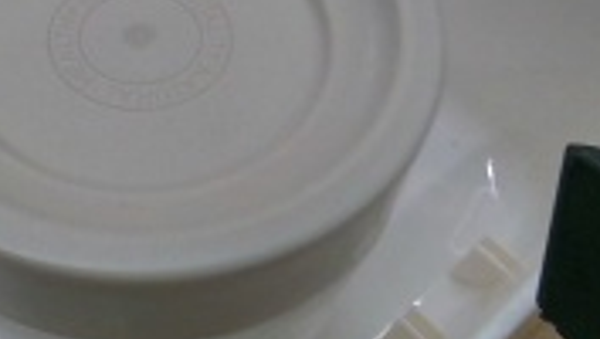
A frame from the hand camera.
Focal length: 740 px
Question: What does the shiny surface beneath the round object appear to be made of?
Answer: Glossy plastic or glazed ceramic

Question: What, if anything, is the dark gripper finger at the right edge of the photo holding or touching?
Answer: The visible dark finger does not appear to be holding or touching the round object.

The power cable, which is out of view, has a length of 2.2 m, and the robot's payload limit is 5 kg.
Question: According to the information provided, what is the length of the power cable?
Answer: 2.2 m

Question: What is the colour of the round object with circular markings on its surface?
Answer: Greyish white

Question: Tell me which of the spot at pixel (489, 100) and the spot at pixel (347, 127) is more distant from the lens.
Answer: spot at pixel (489, 100)

